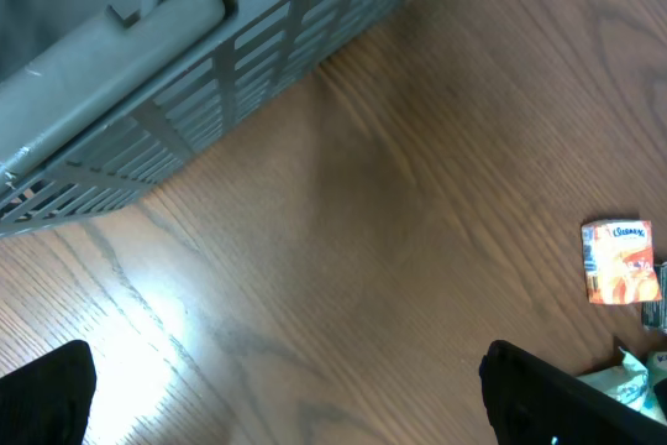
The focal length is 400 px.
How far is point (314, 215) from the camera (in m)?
0.361
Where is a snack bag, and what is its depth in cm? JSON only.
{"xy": [618, 240], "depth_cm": 35.3}
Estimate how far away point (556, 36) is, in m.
0.384
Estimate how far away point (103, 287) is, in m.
0.345
